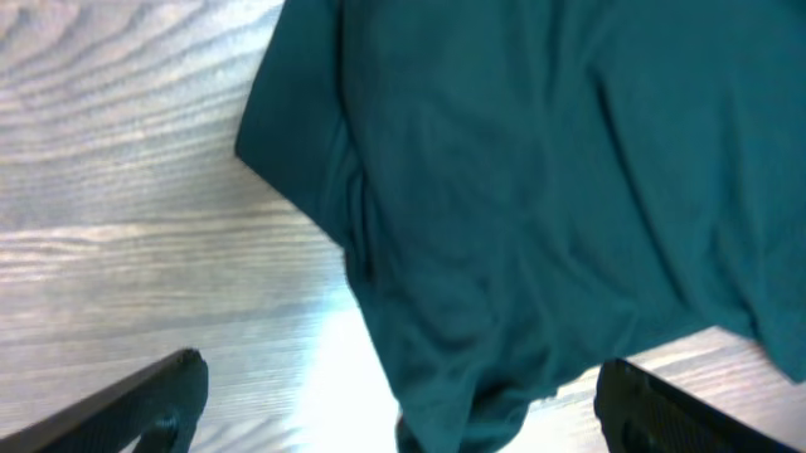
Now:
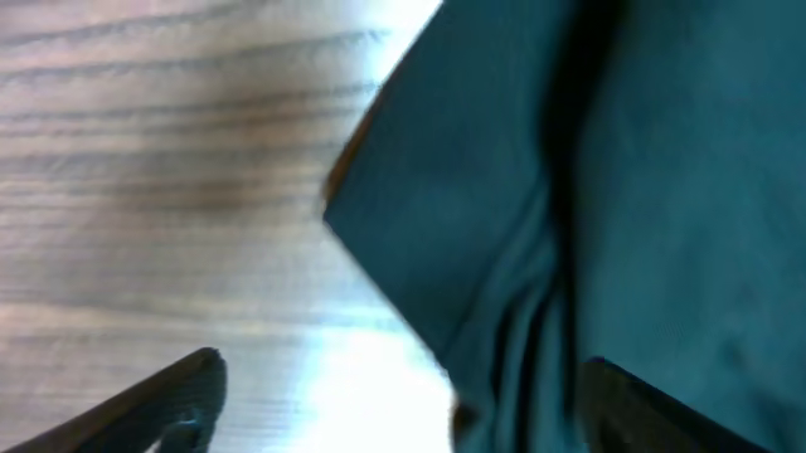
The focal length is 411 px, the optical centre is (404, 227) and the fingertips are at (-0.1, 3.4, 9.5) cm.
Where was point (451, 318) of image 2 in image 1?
[313, 190]
